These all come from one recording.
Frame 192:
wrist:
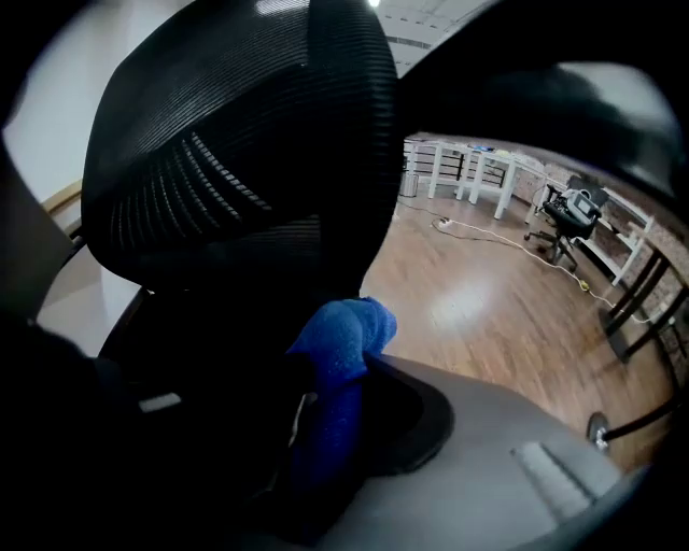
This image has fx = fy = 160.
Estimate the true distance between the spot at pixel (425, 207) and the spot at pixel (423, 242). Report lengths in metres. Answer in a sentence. The distance is about 0.93 m.
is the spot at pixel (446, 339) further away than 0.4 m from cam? Yes.
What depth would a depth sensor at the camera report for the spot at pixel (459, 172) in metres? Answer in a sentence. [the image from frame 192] It's roughly 2.60 m from the lens.
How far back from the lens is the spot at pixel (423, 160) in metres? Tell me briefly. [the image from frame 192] Somewhere near 2.57 m.
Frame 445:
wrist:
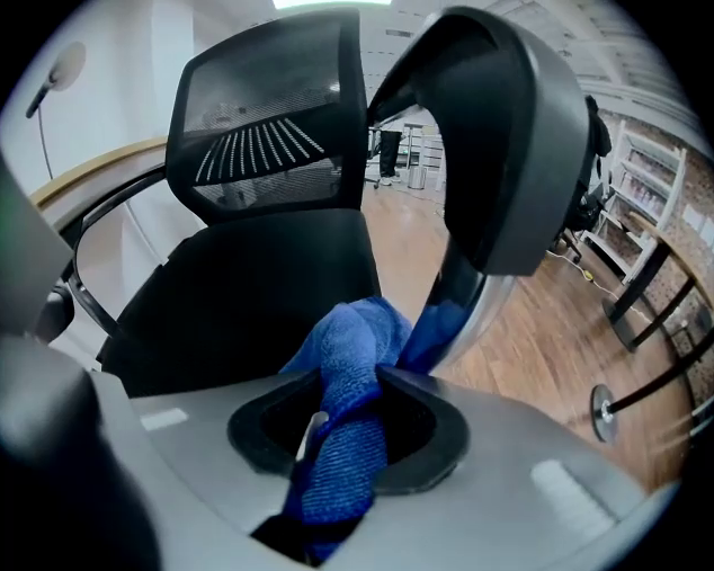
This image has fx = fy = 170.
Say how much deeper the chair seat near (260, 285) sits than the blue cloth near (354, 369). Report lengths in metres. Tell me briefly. Roughly 0.14 m farther from the camera.
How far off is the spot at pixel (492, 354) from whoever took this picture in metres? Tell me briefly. Roughly 0.56 m.
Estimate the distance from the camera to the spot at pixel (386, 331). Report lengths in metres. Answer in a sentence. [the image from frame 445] It's 0.12 m away.
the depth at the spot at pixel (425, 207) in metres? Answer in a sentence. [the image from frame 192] I'd estimate 1.78 m.
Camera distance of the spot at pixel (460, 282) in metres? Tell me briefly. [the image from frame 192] Roughly 0.84 m from the viewpoint.
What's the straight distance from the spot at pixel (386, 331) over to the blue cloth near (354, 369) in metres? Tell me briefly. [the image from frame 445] 0.04 m or so.
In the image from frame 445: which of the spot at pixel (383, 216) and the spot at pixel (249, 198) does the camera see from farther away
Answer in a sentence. That would be the spot at pixel (383, 216).
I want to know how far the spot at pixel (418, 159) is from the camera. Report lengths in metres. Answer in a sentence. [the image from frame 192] It's about 2.58 m away.
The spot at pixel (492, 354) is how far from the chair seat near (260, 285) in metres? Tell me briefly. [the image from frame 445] approx 0.82 m
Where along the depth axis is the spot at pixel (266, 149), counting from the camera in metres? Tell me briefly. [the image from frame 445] About 0.27 m from the camera.
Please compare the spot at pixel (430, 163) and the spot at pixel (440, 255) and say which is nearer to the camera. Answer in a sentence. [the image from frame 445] The spot at pixel (440, 255) is closest.
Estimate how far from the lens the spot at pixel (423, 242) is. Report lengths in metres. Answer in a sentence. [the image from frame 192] The depth is 1.17 m.
